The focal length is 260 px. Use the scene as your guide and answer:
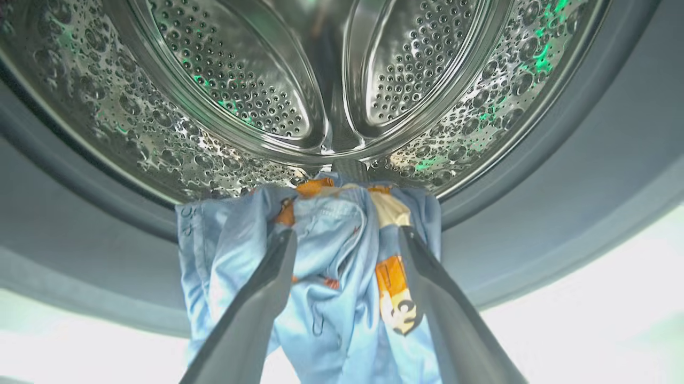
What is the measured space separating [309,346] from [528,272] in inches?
4.90

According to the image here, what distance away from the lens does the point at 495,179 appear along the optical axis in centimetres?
17.6

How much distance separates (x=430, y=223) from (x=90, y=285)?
0.20 m

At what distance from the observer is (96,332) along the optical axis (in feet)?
0.46

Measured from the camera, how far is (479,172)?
0.615 feet

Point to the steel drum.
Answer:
(241, 80)

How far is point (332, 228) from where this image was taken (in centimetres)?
16.1

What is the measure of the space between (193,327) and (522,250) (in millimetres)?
178

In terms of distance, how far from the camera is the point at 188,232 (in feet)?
0.56

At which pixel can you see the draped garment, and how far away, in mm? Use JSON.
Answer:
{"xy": [325, 298], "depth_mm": 151}

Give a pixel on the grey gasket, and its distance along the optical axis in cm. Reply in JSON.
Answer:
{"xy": [560, 176], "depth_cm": 13.7}

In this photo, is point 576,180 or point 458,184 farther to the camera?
point 458,184

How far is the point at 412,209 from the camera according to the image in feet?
0.61

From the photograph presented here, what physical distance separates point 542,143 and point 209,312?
21.6cm

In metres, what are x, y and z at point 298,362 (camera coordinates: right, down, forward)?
(-0.025, 0.107, 0.153)

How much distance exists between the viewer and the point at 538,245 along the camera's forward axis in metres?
0.13

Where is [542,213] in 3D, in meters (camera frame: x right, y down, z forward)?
(0.107, 0.016, 0.136)

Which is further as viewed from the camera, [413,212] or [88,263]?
[413,212]

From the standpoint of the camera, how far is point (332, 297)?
149 millimetres
